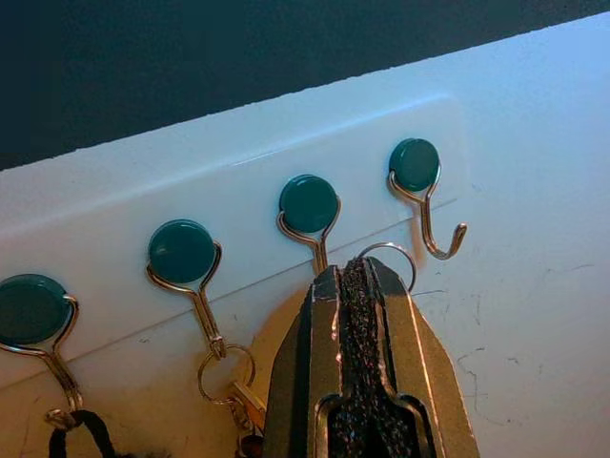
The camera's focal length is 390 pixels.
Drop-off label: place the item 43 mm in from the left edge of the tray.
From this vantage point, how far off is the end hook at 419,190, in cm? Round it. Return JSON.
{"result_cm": 14}

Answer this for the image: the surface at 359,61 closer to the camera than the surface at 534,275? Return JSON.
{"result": true}

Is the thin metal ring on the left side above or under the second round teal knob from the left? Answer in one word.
Under

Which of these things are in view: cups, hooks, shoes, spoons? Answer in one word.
Hooks

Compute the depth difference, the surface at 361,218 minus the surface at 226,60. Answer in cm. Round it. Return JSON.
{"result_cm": 2}

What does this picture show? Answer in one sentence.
A gripper points toward a row of four metal hooks with round teal tops on a white surface, with small items hanging from some of them.

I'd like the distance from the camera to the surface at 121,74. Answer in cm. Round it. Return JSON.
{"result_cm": 11}

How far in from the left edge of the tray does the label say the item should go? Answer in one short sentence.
The item should go 43 mm in from the left edge.

